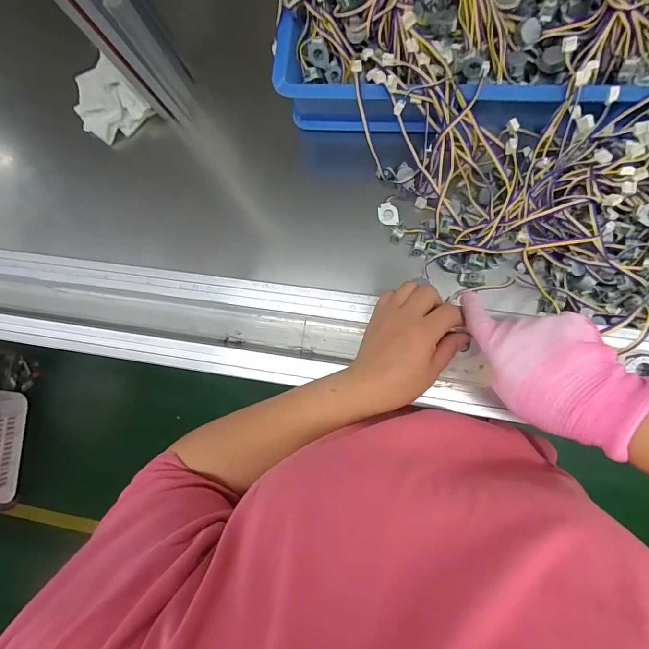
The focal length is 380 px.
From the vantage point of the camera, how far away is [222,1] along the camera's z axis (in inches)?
21.40

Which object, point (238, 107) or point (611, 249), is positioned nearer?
point (611, 249)

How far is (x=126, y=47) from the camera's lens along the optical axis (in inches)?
16.76

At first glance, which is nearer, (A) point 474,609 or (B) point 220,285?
(A) point 474,609

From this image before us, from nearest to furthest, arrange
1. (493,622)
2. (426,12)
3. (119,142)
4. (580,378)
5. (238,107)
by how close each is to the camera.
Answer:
(493,622) < (580,378) < (426,12) < (119,142) < (238,107)

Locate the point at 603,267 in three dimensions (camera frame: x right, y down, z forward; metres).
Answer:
(0.309, -0.063, 0.422)

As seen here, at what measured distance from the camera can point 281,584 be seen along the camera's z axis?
18.1 cm

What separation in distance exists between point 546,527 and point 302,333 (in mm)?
347

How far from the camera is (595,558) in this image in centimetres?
19.8

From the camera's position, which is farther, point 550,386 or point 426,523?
point 550,386

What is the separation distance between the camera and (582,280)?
1.429 ft

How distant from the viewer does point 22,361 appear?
1.400 meters

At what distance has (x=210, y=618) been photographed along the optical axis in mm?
172

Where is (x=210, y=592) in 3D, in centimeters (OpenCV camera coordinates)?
(-5.5, 12.9, 18.3)

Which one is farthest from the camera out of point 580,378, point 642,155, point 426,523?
point 642,155

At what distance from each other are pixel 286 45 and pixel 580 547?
54.6 cm

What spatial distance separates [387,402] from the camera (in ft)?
1.071

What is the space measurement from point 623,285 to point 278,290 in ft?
1.235

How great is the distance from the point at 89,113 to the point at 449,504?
67.3 cm

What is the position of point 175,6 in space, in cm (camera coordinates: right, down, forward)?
(-19.6, -42.0, 50.1)

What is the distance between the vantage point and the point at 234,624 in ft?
0.552

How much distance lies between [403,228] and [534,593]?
38.8 cm

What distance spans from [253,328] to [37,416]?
55.04 inches
